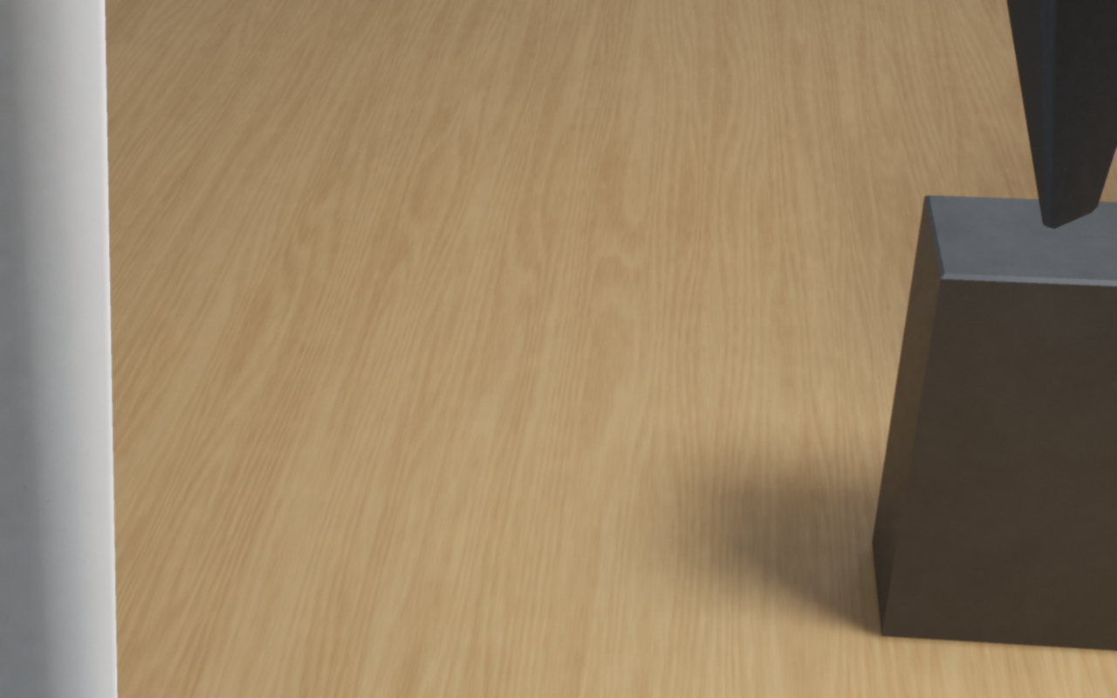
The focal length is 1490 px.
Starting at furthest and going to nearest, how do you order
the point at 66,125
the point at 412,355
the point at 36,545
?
1. the point at 412,355
2. the point at 36,545
3. the point at 66,125

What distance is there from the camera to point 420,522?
1974mm

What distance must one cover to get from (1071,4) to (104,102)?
0.204m

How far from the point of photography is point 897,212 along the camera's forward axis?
2.595 metres

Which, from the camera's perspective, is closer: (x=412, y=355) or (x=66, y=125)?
(x=66, y=125)

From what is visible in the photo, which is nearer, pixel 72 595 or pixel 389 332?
pixel 72 595

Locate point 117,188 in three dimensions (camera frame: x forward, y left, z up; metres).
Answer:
(2.698, 0.799, 0.290)

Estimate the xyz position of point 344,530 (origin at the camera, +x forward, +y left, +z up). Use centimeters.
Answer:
(196.3, 28.2, -23.9)

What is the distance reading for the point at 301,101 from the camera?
296.9cm

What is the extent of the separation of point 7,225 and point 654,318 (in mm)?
2127

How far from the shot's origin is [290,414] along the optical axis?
2.163 meters

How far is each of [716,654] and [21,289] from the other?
1609 millimetres

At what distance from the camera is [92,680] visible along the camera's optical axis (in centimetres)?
30.2

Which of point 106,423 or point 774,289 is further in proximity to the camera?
point 774,289

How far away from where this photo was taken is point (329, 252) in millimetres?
2514

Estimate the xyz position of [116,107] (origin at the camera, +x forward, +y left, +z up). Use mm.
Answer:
(2958, 878, 479)

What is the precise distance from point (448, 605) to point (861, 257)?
1014 millimetres

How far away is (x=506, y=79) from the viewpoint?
119.50 inches

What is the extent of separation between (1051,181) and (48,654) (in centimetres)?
24.5

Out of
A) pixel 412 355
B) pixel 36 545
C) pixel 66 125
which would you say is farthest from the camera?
pixel 412 355

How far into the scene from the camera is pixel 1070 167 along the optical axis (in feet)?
1.158

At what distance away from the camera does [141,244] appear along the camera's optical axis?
2543 millimetres
